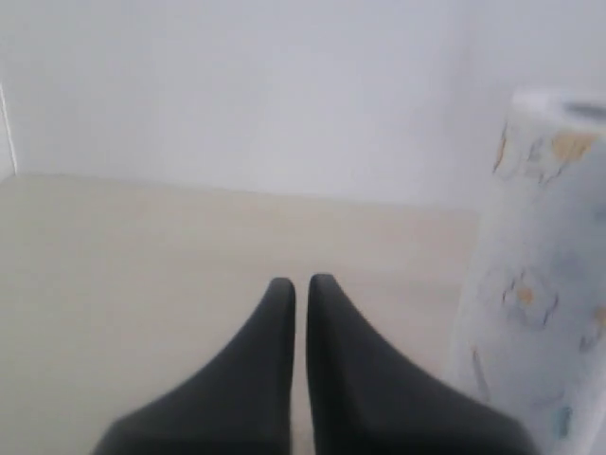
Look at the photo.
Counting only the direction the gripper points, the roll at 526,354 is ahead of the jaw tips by 8.0 centimeters.
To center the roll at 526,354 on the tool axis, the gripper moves 10.3 centimeters to the right and 7.0 centimeters down.
